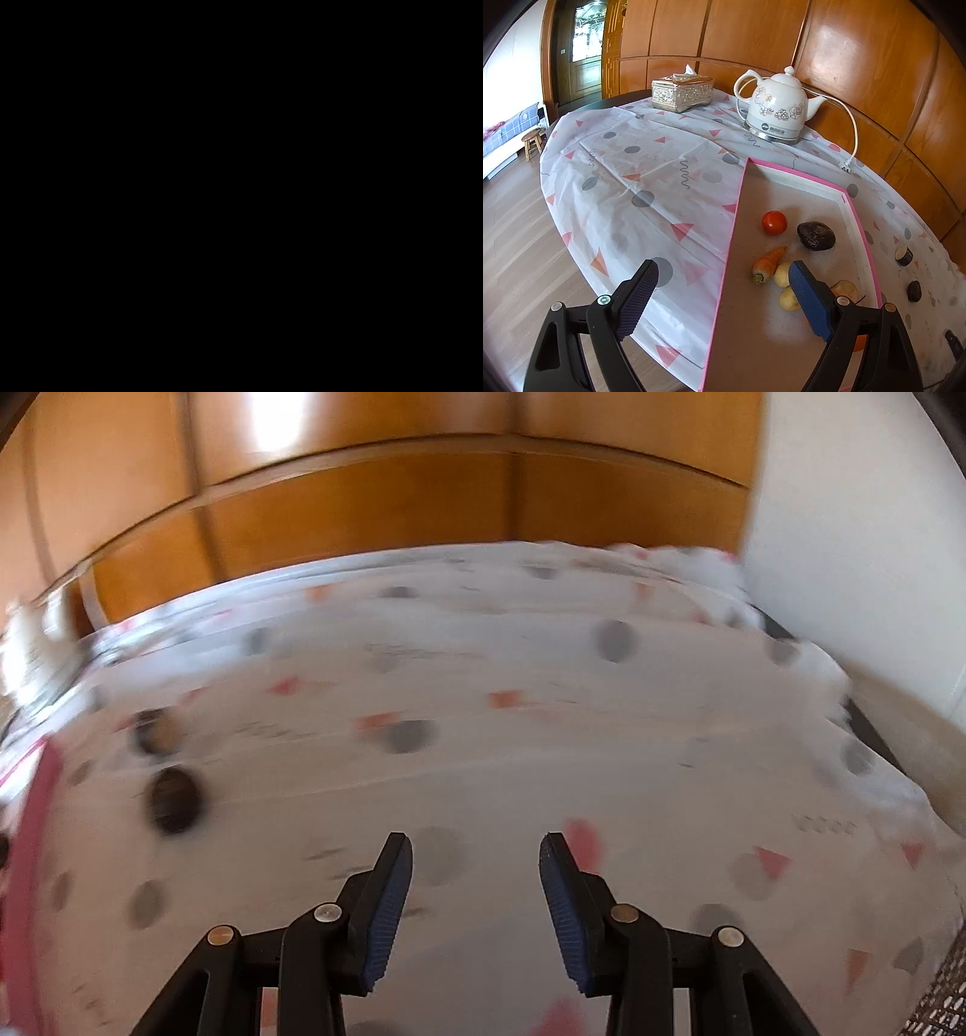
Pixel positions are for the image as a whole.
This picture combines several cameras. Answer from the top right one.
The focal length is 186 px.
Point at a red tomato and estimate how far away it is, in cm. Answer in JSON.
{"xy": [774, 222], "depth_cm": 20.1}
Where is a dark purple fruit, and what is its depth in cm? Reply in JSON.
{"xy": [816, 236], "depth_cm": 18.9}
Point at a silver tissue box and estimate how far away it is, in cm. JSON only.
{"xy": [682, 92], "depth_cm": 42.5}
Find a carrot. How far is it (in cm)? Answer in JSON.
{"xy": [768, 264], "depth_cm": 16.5}
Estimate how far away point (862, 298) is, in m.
0.164
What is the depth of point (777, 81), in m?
0.343
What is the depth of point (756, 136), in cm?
39.8
